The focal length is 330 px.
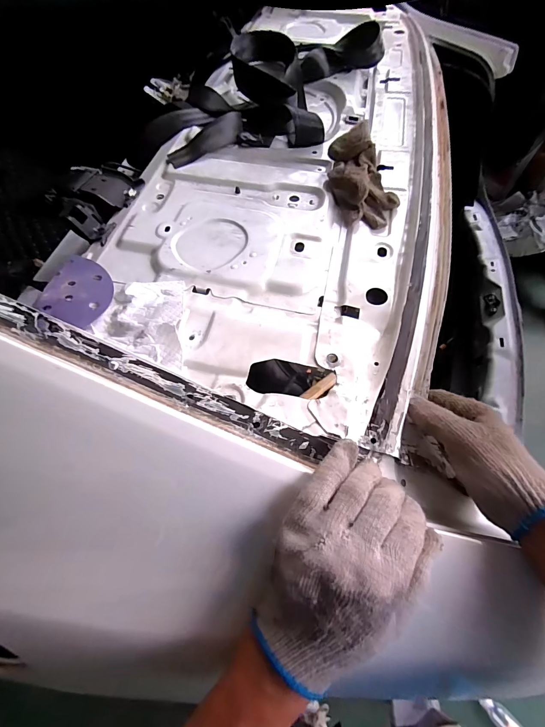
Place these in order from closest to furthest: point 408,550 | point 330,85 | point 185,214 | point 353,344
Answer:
point 408,550 → point 353,344 → point 185,214 → point 330,85

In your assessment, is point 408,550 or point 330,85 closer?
point 408,550

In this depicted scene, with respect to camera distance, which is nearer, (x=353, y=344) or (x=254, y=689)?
(x=254, y=689)

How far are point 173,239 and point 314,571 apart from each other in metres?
0.383

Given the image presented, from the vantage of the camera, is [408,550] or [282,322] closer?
[408,550]

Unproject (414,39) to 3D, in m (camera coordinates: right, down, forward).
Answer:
(0.321, -0.734, 0.752)

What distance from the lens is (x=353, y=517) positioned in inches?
9.17

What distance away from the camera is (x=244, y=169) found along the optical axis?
490mm

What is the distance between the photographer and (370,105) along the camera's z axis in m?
0.611

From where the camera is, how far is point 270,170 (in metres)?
0.492

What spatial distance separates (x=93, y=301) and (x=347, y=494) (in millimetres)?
324

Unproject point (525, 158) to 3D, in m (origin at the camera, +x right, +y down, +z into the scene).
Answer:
(1.503, -1.220, 1.971)

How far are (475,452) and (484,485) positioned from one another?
0.028m

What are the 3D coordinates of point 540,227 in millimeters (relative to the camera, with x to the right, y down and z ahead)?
(1368, -696, 1694)

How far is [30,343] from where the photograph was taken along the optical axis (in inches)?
8.83

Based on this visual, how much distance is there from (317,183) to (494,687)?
1.949 feet

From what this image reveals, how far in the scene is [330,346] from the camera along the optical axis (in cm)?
34.2

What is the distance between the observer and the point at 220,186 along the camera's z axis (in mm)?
481

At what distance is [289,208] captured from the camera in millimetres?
452

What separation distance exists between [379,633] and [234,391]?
0.207 m

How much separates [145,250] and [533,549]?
494mm

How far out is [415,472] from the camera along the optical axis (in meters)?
0.329

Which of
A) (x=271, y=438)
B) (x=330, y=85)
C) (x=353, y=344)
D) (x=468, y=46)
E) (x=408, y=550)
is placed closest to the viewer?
(x=408, y=550)
